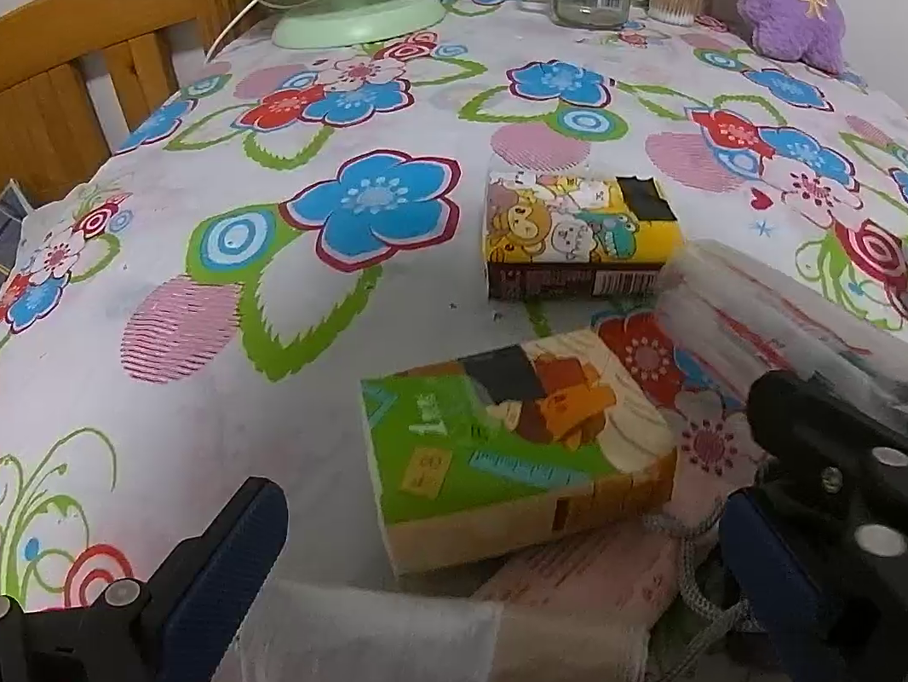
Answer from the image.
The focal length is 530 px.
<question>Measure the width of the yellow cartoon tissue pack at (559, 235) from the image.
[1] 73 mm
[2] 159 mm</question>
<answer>[1]</answer>
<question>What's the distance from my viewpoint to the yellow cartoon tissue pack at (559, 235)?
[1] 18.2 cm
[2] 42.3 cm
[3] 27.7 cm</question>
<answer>[1]</answer>
